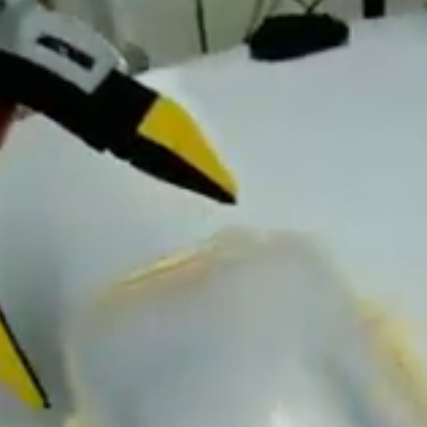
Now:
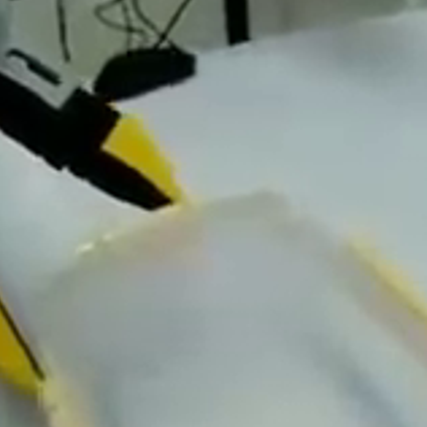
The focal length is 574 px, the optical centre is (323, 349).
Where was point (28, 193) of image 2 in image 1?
hidden
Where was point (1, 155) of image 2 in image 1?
hidden
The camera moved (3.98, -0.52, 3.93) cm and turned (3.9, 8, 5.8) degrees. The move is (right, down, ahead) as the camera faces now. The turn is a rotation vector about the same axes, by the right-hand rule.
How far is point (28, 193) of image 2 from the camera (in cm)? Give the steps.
In image 1: hidden, so can't triangulate
Depth by eye ≈ 36.6 cm
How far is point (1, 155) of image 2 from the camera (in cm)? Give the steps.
In image 1: hidden, so can't triangulate
Depth by eye ≈ 41.6 cm
